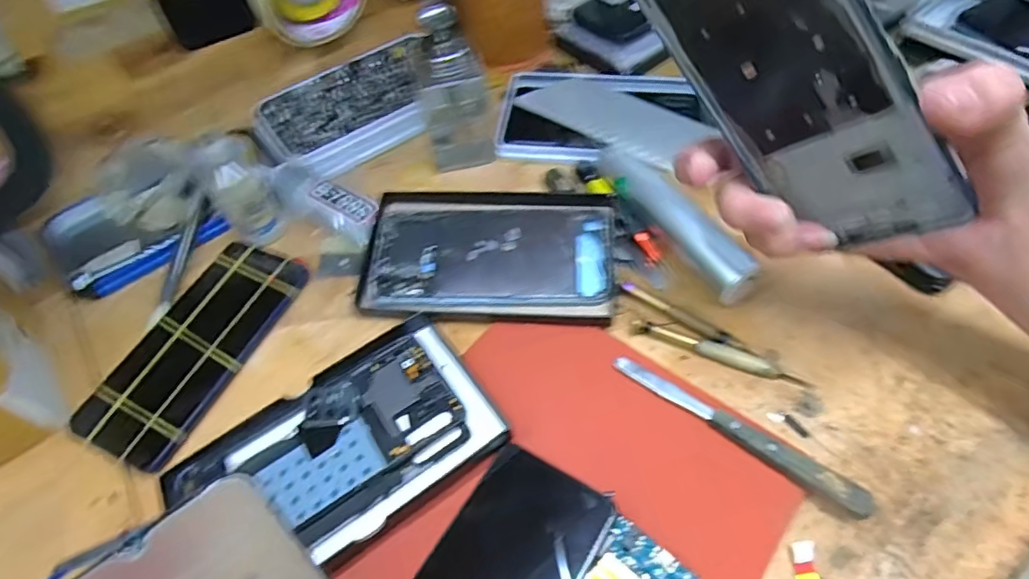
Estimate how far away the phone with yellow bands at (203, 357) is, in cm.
36.6
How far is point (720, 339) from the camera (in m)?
0.342
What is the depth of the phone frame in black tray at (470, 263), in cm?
38.3
